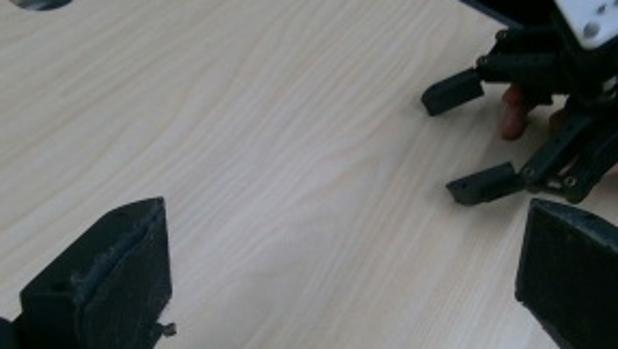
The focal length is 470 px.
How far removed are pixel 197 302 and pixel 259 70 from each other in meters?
0.181

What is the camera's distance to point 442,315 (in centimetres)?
25.8

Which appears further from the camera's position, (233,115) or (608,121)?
(233,115)

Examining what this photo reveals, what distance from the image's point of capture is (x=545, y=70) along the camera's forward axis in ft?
0.950

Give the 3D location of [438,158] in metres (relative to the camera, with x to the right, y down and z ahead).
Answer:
(0.089, -0.011, 0.326)

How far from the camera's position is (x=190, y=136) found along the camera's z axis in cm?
30.0

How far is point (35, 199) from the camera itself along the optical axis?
257 mm

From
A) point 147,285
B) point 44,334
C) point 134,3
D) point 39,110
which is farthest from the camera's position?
point 134,3

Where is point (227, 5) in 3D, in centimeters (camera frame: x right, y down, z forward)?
(-6.6, -13.6, 38.2)

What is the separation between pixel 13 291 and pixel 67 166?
7.8 centimetres

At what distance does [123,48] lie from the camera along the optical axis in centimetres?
33.5

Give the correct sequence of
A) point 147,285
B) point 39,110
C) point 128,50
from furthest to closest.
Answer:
point 128,50
point 39,110
point 147,285

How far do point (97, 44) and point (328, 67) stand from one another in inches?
6.58

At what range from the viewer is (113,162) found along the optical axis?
279mm

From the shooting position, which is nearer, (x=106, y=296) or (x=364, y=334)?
(x=106, y=296)

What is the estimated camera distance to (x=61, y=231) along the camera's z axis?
0.815 feet

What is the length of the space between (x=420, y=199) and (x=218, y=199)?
129 mm

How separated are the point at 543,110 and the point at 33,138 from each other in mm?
365

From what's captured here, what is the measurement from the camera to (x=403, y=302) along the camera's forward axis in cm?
25.9

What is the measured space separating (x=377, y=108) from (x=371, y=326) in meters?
0.163

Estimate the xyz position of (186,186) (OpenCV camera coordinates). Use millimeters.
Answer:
(-73, 7, 279)

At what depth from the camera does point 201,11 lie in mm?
373

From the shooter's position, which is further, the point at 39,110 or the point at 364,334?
the point at 39,110
